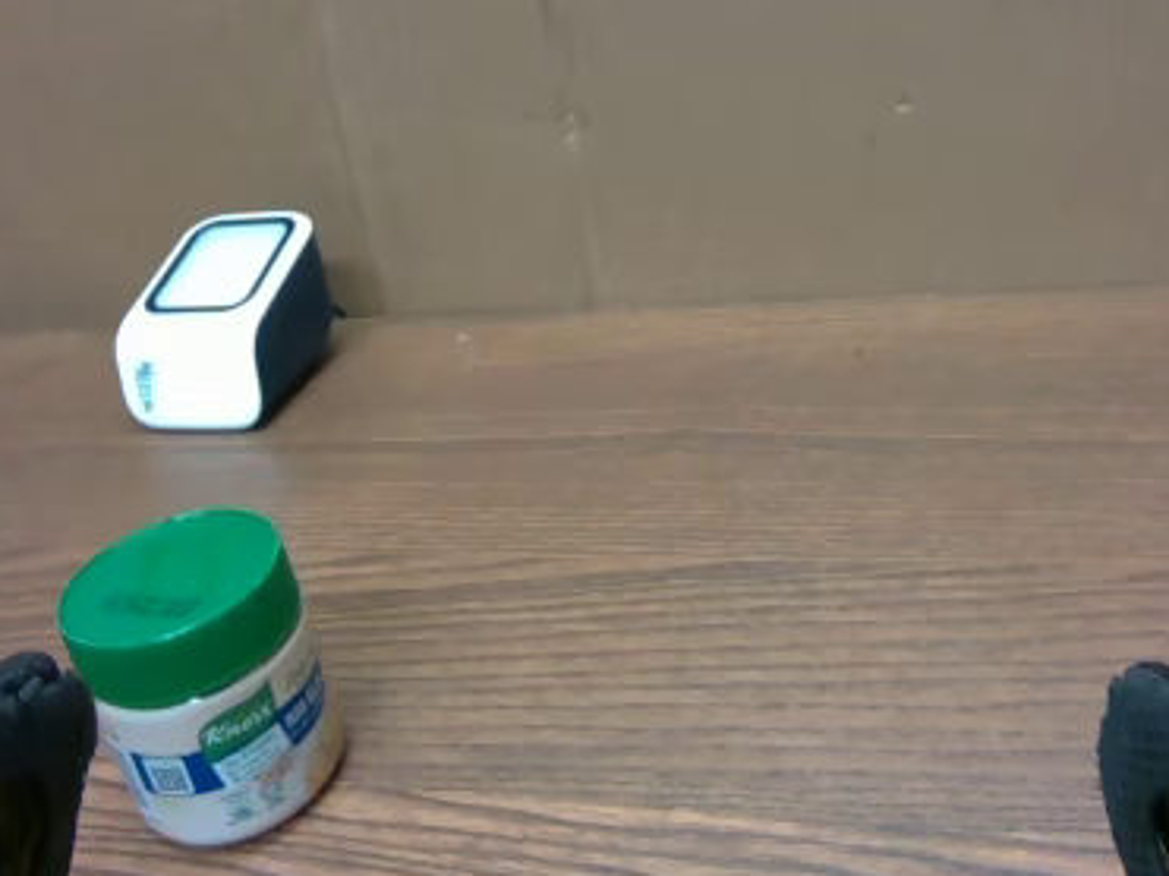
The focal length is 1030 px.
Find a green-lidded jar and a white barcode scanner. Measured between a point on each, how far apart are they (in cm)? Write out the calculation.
Green-lidded jar: at (178, 609), depth ≈ 29.0 cm
White barcode scanner: at (222, 341), depth ≈ 55.5 cm
Difference in the image plane ≈ 11.6 cm
Depth difference = 55.5 − 29.0 = 26.5 cm
Straight-line distance = √(difference in the image plane² + depth difference²) = √(11.6² + 26.5²) = 28.9 cm
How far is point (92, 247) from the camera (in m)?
0.74
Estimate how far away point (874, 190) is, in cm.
59.8
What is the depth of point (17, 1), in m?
0.67
